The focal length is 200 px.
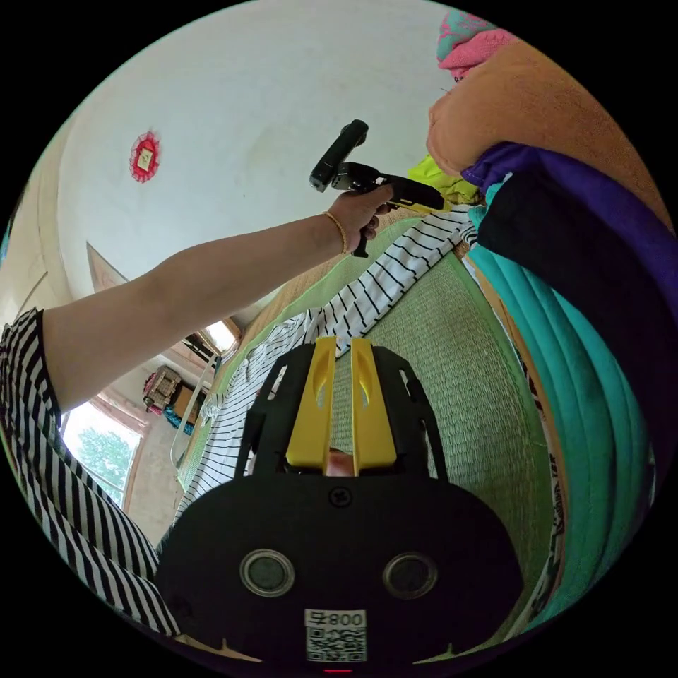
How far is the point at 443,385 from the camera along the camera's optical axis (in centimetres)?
16.2

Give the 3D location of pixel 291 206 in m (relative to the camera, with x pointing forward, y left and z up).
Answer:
(0.678, 0.186, 0.556)

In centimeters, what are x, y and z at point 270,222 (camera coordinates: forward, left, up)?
(73.0, 28.9, 52.4)

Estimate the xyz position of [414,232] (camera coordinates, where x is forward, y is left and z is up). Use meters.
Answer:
(0.327, -0.146, 0.212)

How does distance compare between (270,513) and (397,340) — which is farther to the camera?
(397,340)

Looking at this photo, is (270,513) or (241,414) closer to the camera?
(270,513)

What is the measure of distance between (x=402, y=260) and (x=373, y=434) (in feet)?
1.024

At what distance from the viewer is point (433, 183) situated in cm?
33.6

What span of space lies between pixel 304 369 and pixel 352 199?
0.246 meters

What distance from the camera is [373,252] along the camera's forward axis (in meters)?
0.430

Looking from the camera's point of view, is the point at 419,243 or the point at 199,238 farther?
the point at 199,238

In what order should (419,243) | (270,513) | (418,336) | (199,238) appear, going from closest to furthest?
(270,513)
(418,336)
(419,243)
(199,238)

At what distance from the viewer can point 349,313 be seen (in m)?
0.331

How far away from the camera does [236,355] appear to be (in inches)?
39.58

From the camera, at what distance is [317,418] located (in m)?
0.072

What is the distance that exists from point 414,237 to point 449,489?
38.2cm

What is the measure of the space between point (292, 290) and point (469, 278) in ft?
2.358

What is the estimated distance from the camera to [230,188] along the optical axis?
1.979ft

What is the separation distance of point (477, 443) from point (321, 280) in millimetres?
566

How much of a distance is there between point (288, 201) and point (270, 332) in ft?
1.743

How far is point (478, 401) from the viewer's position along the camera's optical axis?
130 mm

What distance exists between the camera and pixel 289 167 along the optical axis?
0.554 m

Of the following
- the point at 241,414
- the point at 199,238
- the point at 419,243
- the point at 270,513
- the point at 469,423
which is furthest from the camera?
the point at 199,238
